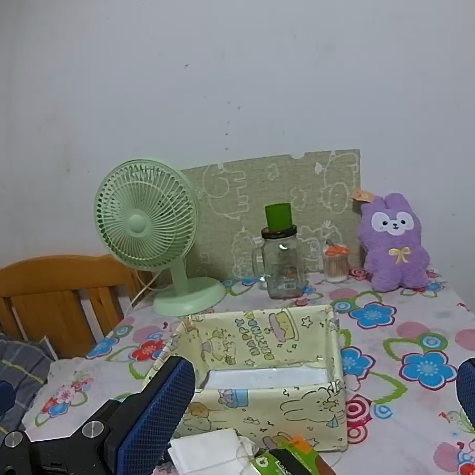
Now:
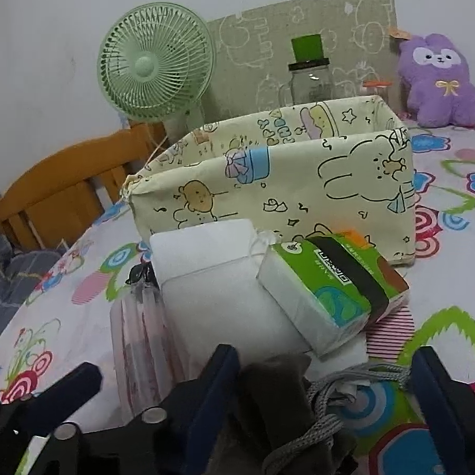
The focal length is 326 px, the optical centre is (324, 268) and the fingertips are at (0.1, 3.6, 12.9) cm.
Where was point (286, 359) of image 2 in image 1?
out of view
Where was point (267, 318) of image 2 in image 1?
out of view
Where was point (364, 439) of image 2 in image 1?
out of view
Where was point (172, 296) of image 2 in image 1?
out of view
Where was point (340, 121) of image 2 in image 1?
[300, 326]
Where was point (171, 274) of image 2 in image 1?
[190, 469]
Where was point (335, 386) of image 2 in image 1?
out of view
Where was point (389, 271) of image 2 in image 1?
[323, 466]
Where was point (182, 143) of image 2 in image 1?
[176, 334]
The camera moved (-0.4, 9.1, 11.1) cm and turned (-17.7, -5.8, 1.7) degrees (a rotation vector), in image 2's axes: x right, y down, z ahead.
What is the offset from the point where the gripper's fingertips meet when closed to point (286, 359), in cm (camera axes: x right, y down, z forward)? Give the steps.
Match in image 1: out of view, so can't triangulate
Depth ≈ 11.6 cm
Right of the camera ≈ -1.4 cm
Down from the camera ≈ 3.4 cm
From the fingertips = (right, down, depth) − fingertips = (-1.4, 3.4, 11.6) − (0.1, 3.6, 12.9) = (-1.5, -0.2, -1.3) cm
Is that point where the fingertips would close? yes
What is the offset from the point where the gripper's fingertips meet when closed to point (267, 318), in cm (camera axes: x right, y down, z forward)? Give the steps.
Match in image 1: out of view, so can't triangulate
Depth ≈ 15.3 cm
Right of the camera = (x − centre x) × depth ÷ focal length = (267 − 324) × 15.3 ÷ 326 = -2.7 cm
Down from the camera = (y − centre y) × depth ÷ focal length = (318 − 268) × 15.3 ÷ 326 = 2.3 cm
From the fingertips = (right, down, depth) − fingertips = (-2.7, 2.3, 15.3) − (0.1, 3.6, 12.9) = (-2.8, -1.3, 2.4) cm
Is that point where the fingertips would close? no
